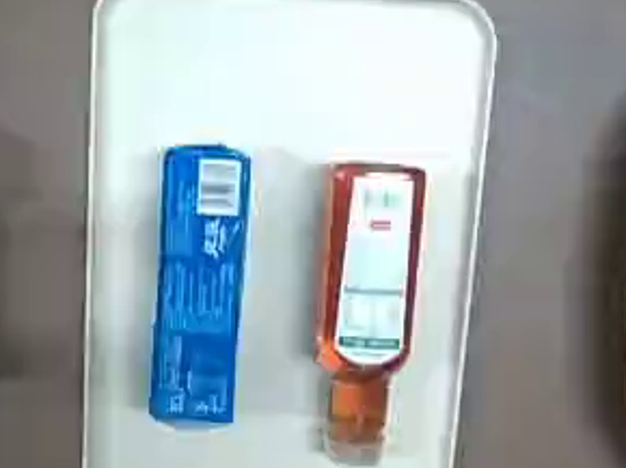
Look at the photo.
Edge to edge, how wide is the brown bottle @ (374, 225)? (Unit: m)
The width of the brown bottle @ (374, 225) is 0.057 m.
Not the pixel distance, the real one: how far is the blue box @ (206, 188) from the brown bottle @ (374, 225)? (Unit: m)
Measured point to point, the blue box @ (206, 188) and the brown bottle @ (374, 225) are 0.106 m apart.
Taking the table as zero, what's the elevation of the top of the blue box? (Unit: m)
Measured up from the table, the highest point of the blue box is at 0.058 m.
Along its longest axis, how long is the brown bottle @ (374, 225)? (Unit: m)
The longest measurement of the brown bottle @ (374, 225) is around 0.192 m.
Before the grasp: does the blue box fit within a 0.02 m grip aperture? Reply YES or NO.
NO
